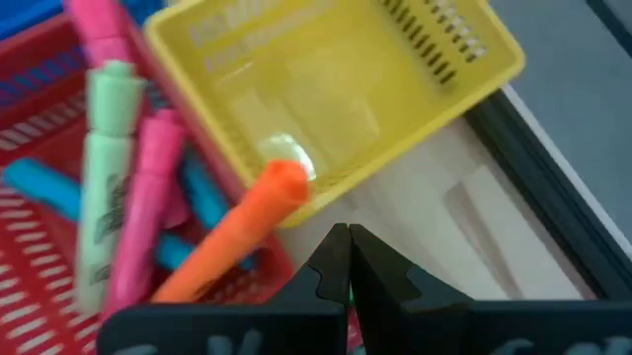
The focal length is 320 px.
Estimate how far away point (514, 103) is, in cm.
20.6
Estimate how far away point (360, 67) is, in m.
0.207
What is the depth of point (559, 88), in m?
0.869
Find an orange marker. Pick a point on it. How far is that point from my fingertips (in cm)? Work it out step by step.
Where the fingertips would meet: at (348, 233), depth ≈ 10.9 cm
Orange marker: at (277, 195), depth ≈ 10.6 cm
Forward = object depth − fingertip depth = 10.6 − 10.9 = -0.3 cm
Right of the fingertips ≈ -2.4 cm
Down from the fingertips ≈ -1.3 cm
Straight-line distance = √(forward² + right² + down²) = √((-0.3)² + (-2.4)² + (-1.3)²) = 2.7 cm
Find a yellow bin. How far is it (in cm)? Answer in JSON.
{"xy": [321, 82], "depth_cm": 20.3}
